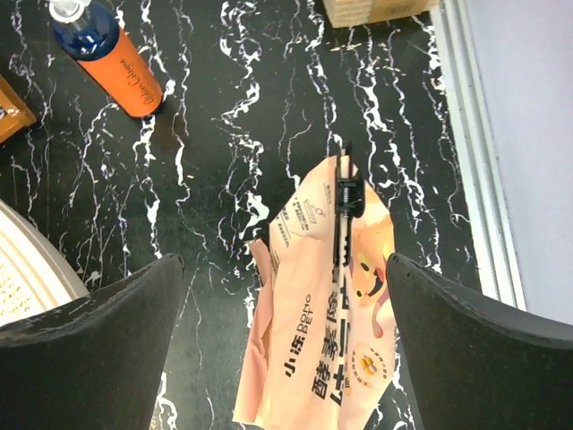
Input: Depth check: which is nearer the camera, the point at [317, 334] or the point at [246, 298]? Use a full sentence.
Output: Of the two, the point at [317, 334] and the point at [246, 298], the one nearest the camera is the point at [317, 334].
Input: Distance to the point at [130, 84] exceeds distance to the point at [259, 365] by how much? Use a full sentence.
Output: Behind the point at [259, 365], at a greater camera distance, sits the point at [130, 84], by 64 millimeters.
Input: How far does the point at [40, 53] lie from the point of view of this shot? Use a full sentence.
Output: The point at [40, 53] lies at roughly 449 millimeters from the camera.
